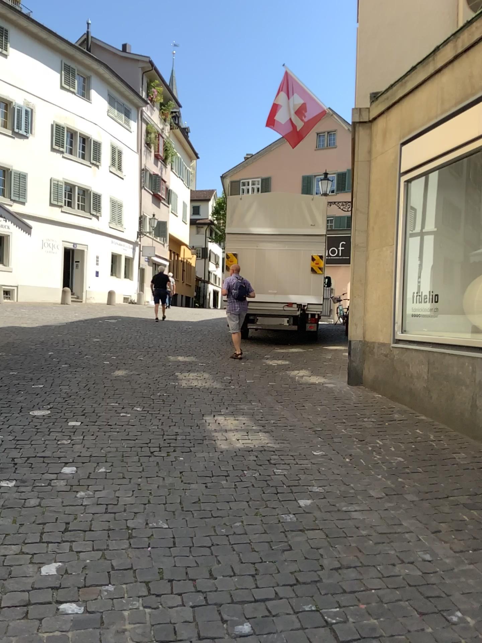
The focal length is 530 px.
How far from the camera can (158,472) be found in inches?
150

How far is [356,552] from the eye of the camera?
2846mm

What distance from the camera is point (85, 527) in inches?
116

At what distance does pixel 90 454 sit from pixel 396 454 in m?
2.46

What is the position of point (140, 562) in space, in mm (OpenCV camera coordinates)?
(-497, 1190, 2617)

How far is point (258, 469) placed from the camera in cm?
397

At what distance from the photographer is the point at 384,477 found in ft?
12.9

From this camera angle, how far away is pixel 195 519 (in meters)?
3.11

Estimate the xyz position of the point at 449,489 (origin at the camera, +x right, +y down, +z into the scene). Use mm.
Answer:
(1441, 1182, 3713)

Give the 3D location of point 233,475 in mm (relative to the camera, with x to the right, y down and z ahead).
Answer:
(-62, 1117, 3850)

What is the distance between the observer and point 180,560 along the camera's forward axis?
8.75ft

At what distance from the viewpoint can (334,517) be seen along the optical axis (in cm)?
325

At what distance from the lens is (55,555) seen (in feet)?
8.63

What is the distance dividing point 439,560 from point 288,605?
956 millimetres

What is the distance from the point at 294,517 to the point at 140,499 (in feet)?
3.14
